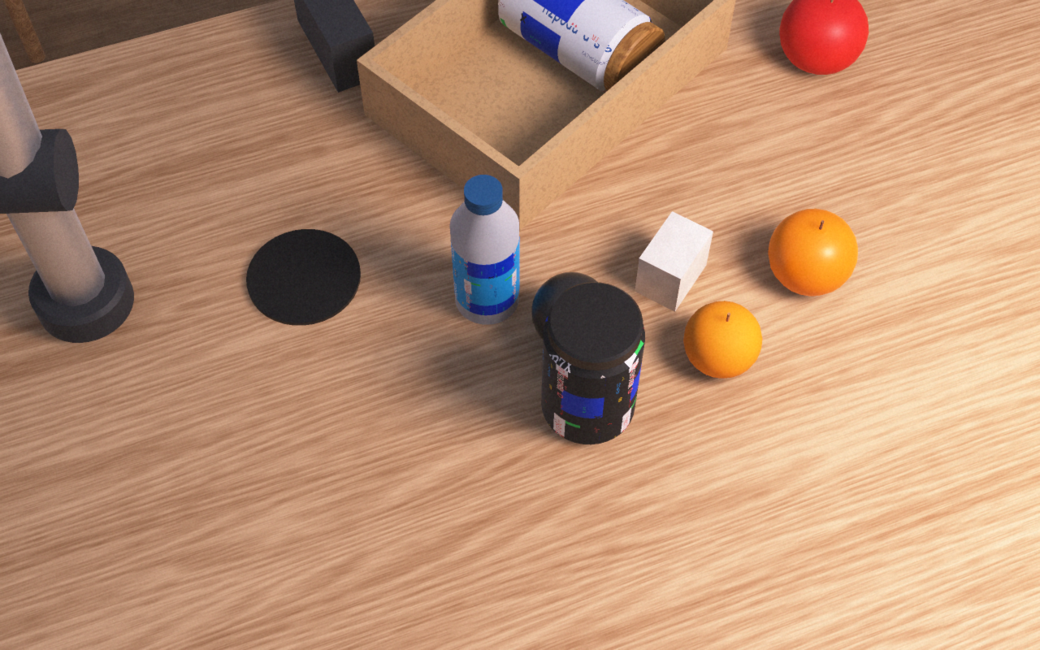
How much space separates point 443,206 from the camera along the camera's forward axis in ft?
4.047

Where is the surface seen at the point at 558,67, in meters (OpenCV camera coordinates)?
(0.037, -0.249, 1.319)

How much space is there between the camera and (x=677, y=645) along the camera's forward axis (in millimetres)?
1017

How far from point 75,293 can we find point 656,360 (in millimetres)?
485

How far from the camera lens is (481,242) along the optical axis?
107.1 cm

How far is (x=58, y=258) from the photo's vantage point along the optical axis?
1079mm

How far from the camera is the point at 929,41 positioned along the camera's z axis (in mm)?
1341

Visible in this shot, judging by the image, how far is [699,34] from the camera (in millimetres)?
1263

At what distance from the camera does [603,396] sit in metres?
1.032

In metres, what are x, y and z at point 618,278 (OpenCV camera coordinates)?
(0.087, -0.041, 1.192)

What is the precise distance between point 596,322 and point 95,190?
0.517 metres

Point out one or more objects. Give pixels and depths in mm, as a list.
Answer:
- coaster (303, 277): 1188 mm
- block (673, 261): 1140 mm

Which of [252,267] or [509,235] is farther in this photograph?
[252,267]

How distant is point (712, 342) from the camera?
1.095 m

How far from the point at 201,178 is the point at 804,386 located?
1.884 ft

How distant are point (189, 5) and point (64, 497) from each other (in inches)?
62.11

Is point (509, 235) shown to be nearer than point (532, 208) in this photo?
Yes
